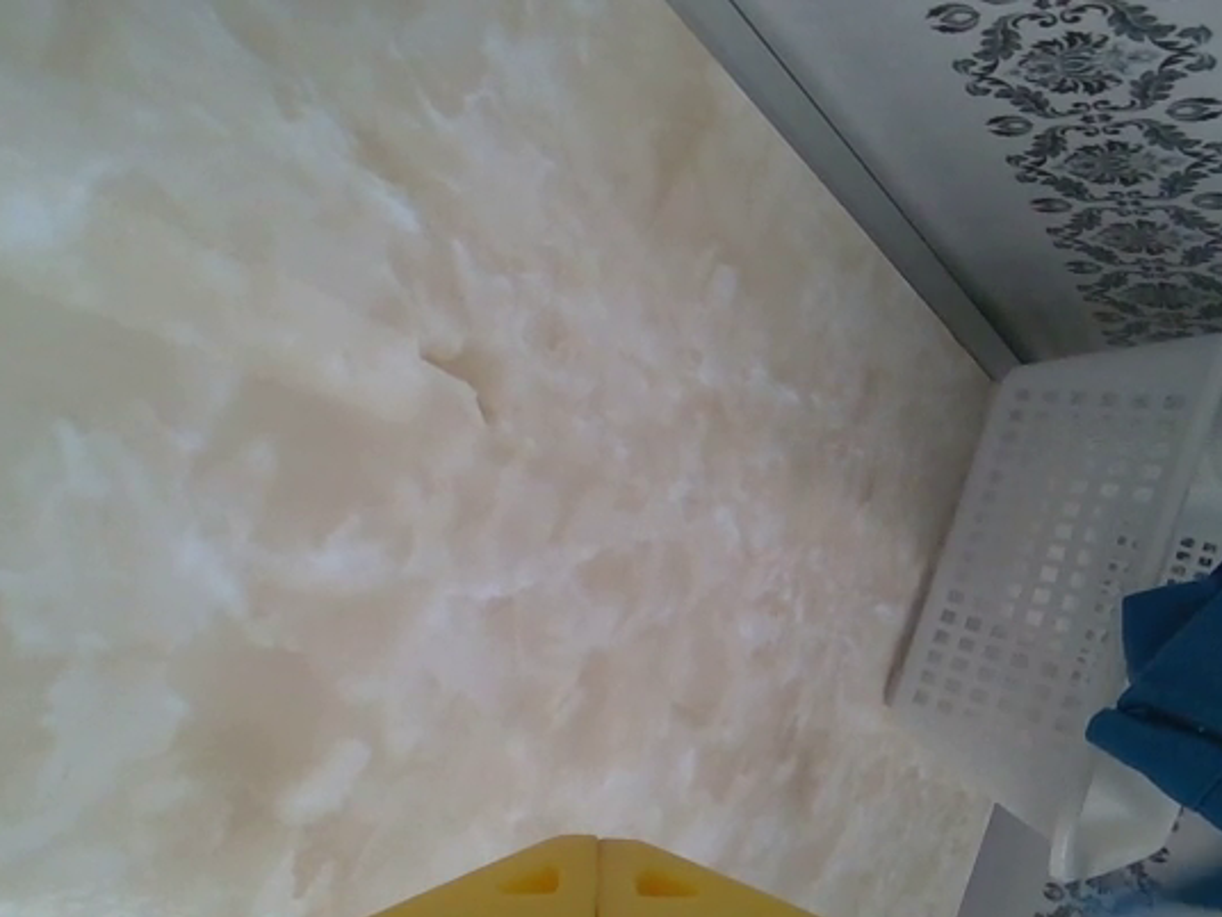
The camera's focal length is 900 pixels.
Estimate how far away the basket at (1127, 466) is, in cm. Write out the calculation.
Actual size ~ 21.5 cm
Edge pixels: (1015, 812), (1169, 344)
Size in pixels = sqrt((1169 - 1015)**2 + (812 - 344)**2) = 493 px
Distance = focal length * actual size / size in pixels = 900 * 21.5 / 493 = 39.2 cm
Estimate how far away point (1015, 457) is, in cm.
43.5
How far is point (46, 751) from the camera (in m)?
0.171
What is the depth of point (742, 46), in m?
0.264
